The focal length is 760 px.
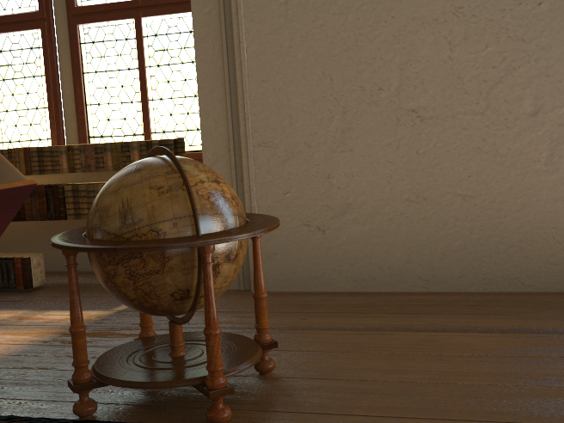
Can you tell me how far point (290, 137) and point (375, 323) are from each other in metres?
1.93

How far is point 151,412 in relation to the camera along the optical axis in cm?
420

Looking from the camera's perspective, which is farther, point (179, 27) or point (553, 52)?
point (179, 27)

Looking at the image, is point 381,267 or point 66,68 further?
point 66,68

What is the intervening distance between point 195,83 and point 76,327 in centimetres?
434

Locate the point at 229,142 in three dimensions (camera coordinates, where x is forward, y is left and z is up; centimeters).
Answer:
(699, 48, 64)

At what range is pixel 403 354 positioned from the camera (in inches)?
193

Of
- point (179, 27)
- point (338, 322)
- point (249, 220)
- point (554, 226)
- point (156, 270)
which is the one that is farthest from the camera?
point (179, 27)

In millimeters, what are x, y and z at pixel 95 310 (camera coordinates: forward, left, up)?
(6690, 1633, -866)

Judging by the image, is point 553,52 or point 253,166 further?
point 253,166

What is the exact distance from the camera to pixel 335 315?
5973 millimetres

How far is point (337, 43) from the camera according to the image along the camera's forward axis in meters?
6.52

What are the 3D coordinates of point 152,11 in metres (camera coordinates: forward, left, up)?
(7.95, 1.35, 2.09)

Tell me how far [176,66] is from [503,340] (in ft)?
15.0

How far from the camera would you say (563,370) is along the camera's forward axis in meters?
4.42

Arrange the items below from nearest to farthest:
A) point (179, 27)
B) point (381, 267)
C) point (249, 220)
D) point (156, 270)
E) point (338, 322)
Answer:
point (156, 270), point (249, 220), point (338, 322), point (381, 267), point (179, 27)

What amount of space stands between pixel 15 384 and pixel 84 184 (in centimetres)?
332

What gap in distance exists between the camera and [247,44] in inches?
266

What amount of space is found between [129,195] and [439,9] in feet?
11.4

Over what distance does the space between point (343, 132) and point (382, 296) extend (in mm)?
1445

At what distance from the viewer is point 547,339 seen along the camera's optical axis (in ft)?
16.5

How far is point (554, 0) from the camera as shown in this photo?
5.98m

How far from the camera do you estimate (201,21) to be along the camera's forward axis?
693 cm
